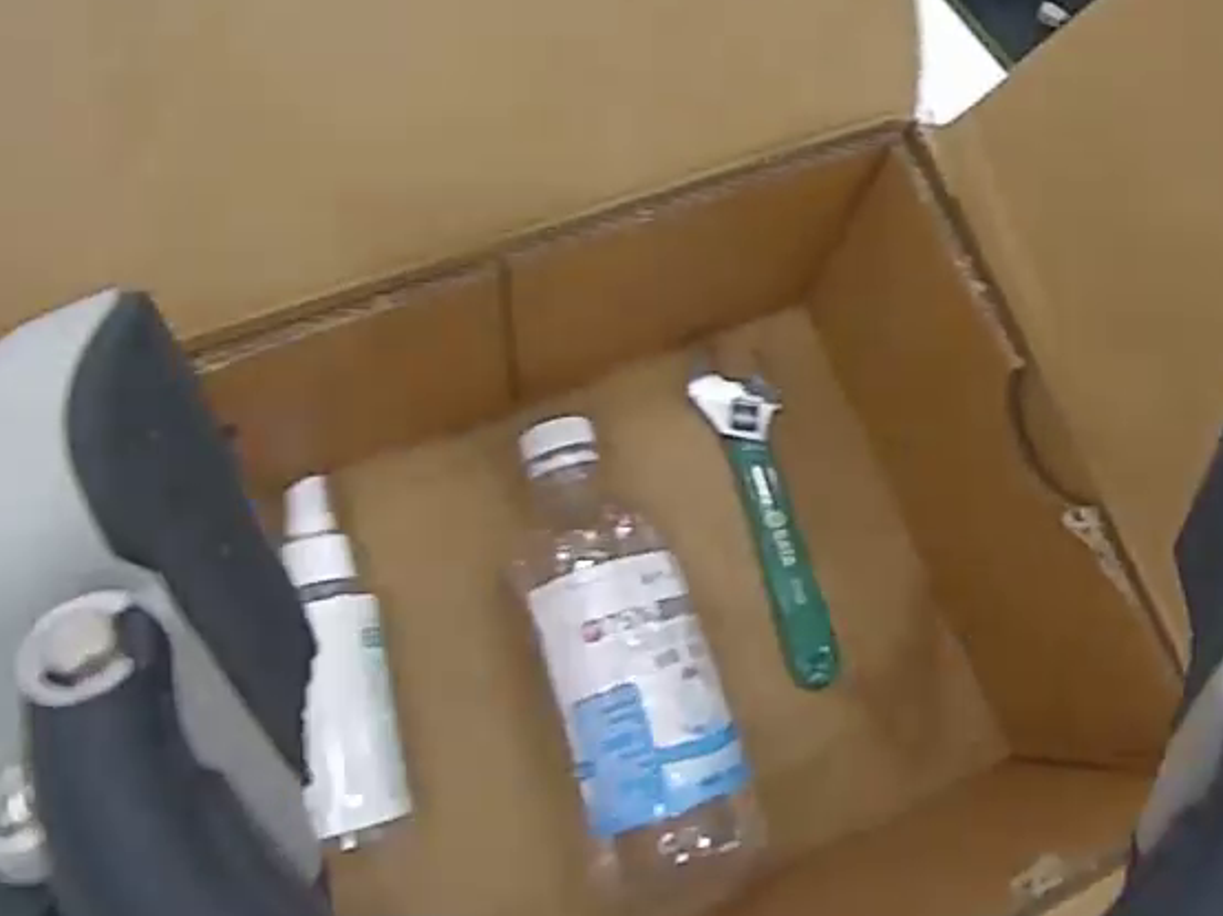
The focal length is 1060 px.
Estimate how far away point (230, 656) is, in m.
0.092
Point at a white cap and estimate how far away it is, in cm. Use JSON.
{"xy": [557, 442], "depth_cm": 42.4}
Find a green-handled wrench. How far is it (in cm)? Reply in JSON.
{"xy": [734, 411], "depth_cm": 44.9}
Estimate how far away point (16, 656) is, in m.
0.082
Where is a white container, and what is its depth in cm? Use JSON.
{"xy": [363, 800], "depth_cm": 36.9}
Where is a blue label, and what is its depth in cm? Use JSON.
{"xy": [636, 782], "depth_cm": 36.7}
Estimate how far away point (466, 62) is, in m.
0.276
